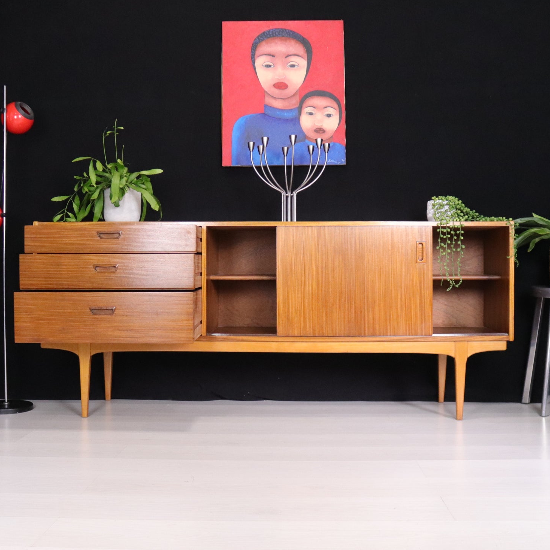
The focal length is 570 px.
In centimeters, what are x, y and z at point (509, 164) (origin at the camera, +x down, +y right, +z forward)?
(-53, 113, 275)

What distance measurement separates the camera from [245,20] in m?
2.78

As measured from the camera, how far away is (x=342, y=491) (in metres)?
1.62

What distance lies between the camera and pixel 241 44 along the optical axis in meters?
2.77

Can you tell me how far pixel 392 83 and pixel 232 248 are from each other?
112cm

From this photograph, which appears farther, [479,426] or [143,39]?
[143,39]

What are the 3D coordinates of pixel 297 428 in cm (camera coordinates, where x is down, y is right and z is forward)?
(62, 9, 232)

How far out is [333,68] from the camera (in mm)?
2759

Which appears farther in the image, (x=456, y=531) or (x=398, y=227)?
(x=398, y=227)

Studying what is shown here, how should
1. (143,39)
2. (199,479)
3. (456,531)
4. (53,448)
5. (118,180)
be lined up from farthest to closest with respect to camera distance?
(143,39)
(118,180)
(53,448)
(199,479)
(456,531)

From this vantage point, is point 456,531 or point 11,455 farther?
point 11,455

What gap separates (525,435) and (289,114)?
175 centimetres

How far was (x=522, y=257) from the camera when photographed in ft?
9.05

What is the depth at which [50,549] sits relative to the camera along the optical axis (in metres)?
1.28

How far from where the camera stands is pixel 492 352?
2.77 m

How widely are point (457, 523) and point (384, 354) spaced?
1434mm

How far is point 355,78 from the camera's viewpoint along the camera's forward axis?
2.78 meters

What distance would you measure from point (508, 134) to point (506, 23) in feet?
1.76

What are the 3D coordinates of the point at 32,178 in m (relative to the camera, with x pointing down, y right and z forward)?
(-0.48, -1.21, 2.85)

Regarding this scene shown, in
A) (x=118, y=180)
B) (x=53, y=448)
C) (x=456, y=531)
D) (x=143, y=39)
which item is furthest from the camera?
(x=143, y=39)

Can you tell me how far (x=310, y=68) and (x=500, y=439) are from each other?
186 centimetres

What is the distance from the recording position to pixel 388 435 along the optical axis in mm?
2206

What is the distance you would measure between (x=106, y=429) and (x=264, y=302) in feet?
3.09
